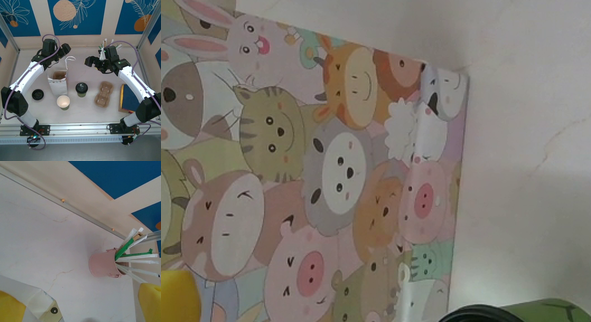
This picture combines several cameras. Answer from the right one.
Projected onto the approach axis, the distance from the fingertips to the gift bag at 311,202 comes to 5.8 inches.
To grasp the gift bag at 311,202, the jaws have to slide left.
